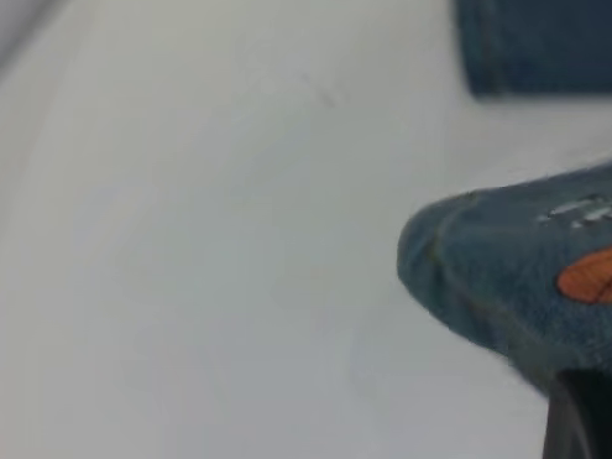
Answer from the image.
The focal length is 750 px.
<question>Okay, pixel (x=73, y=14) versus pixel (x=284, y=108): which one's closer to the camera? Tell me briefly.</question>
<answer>Should be pixel (x=284, y=108).</answer>
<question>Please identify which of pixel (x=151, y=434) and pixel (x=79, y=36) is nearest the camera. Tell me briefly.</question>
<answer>Should be pixel (x=151, y=434).</answer>
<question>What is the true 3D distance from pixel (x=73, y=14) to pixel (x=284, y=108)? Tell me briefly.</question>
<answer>Close to 19.1 cm.</answer>
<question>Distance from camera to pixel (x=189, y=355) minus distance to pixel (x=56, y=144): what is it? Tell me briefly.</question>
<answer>Roughly -8.4 cm.</answer>
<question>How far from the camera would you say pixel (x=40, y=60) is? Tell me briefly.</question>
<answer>Estimated at 51.0 cm.</answer>
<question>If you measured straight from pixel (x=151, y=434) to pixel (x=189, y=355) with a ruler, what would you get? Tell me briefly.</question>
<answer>Roughly 5.2 cm in a straight line.</answer>
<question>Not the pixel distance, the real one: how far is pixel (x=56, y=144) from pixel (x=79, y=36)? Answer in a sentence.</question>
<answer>It comes to 6.9 cm.</answer>
